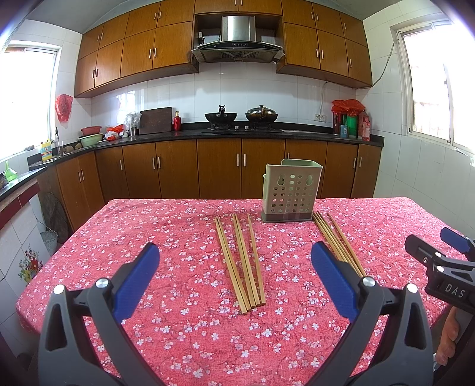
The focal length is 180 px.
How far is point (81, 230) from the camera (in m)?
0.321
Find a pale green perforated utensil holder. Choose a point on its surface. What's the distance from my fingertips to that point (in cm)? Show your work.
Where the fingertips would meet: at (236, 241), depth ≈ 13.1 cm
Pale green perforated utensil holder: at (291, 191), depth ≈ 37.9 cm
Forward = object depth - fingertip depth = 37.9 - 13.1 = 24.8 cm
Right of the fingertips ≈ 11.9 cm
Down from the fingertips ≈ -4.1 cm
Total distance = sqrt(forward^2 + right^2 + down^2) = sqrt(24.8^2 + 11.9^2 + (-4.1)^2) = 27.8 cm
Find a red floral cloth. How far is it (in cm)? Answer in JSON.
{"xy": [184, 297], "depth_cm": 21.4}
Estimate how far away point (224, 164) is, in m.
1.455
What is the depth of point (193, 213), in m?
0.439
